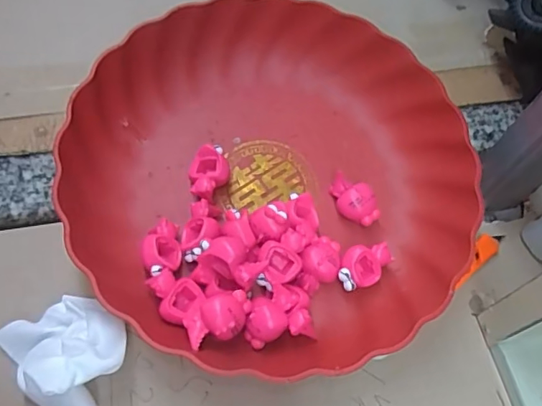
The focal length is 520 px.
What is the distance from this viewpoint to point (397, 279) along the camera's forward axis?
1.073ft

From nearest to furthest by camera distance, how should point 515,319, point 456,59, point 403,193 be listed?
point 515,319 → point 403,193 → point 456,59

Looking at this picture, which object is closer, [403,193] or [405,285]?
[405,285]

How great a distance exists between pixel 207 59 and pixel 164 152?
77 mm

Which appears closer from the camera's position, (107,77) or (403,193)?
(107,77)

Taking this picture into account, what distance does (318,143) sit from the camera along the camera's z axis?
0.371 meters

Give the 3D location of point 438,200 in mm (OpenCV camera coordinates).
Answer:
(110, -2, 341)

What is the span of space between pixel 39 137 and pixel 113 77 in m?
0.066

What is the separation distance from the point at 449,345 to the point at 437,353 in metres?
0.010

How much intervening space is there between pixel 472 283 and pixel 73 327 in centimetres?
24.5

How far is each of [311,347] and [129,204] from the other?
144 mm

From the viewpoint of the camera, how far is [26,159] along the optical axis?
1.120ft

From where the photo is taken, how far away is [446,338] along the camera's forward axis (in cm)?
32.5

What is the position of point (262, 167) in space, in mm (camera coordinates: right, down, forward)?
(-6, -25, 357)

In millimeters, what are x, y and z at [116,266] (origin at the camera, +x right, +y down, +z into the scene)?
(-90, 37, 306)

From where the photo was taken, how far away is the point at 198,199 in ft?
1.064

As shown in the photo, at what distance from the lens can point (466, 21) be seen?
0.448 metres

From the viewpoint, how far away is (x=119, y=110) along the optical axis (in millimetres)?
344

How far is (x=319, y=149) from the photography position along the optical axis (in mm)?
370

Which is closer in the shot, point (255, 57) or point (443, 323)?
point (443, 323)

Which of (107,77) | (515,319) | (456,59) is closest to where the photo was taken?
(515,319)

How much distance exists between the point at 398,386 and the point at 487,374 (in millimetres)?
56

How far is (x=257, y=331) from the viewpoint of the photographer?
0.953 ft
